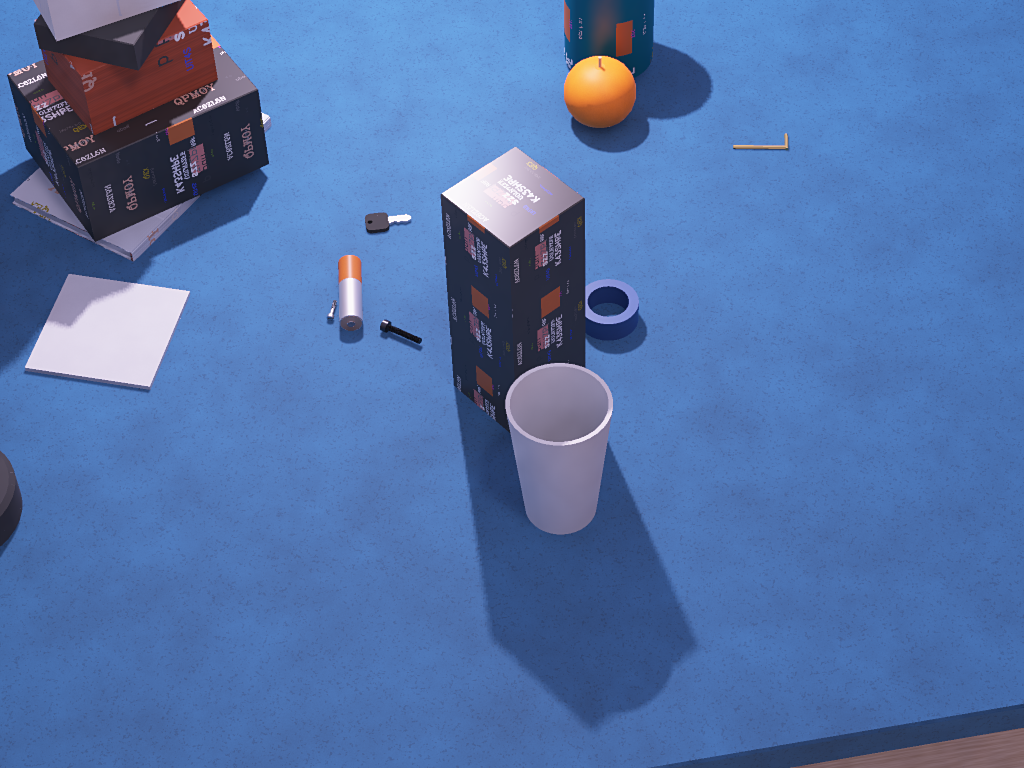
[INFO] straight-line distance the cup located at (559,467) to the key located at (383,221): 1.2 ft
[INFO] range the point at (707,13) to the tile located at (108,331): 2.0 ft
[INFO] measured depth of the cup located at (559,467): 5.1 ft
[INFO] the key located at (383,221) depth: 6.0 ft
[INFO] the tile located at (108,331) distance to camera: 5.8 ft
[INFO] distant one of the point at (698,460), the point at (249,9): the point at (249,9)
